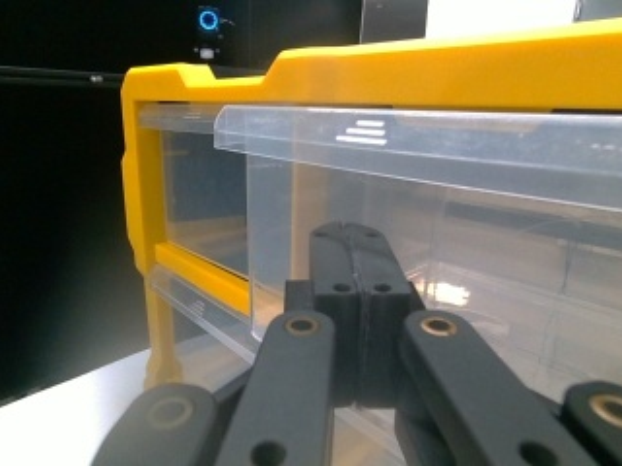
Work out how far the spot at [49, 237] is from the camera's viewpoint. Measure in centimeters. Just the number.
113.7

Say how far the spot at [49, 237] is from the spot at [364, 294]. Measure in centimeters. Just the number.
127.7

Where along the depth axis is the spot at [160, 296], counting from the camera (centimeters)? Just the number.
24.8

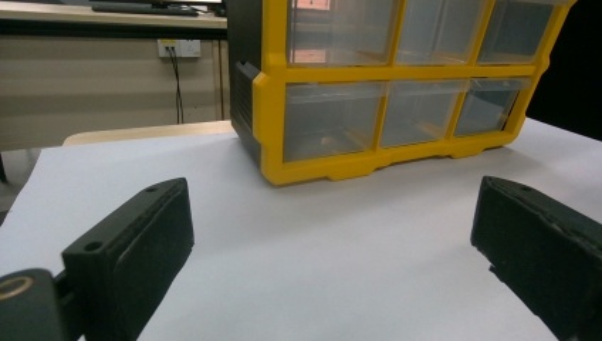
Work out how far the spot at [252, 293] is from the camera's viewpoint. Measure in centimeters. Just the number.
20.8

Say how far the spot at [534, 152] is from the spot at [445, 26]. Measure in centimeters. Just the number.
26.6

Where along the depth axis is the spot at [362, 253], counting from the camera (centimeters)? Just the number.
24.8

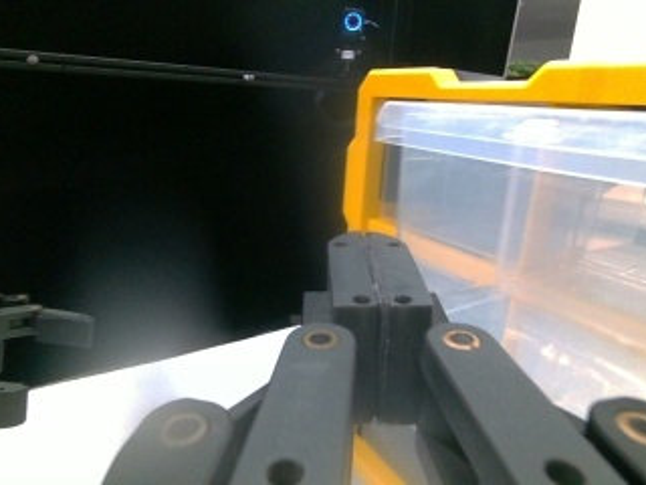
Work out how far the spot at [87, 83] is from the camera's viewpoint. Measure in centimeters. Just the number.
106.7

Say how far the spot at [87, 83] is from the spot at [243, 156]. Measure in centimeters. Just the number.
45.0

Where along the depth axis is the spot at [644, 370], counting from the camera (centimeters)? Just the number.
17.5

